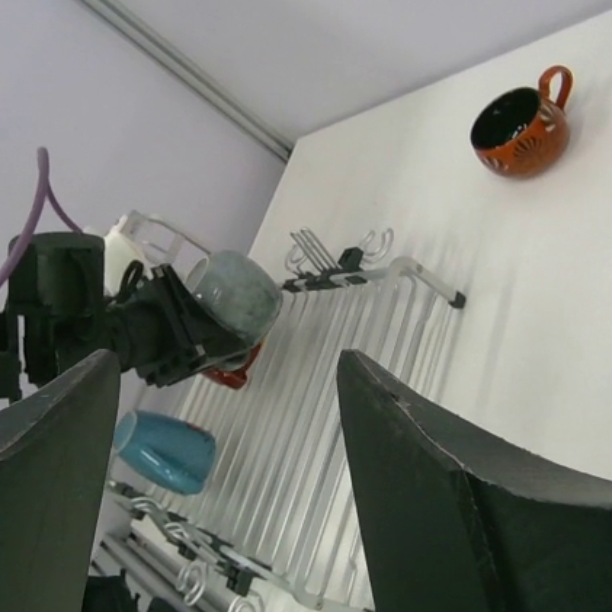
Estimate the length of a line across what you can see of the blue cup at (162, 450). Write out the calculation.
Actual size ≈ 7.5 cm
Edges: (149, 479), (177, 418)
Size in the image = √((177 − 149)² + (479 − 418)²) = 67 px
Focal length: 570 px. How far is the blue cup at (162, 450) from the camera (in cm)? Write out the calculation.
Depth = focal length × actual size / size in the image = 570 × 7.5 / 67 = 63.8 cm
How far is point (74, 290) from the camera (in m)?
0.416
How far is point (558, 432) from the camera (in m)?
0.421
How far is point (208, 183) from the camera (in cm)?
99.6
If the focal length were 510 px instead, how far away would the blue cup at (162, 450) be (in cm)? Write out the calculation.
Depth = focal length × actual size / size in the image = 510 × 7.5 / 67 = 57.1 cm
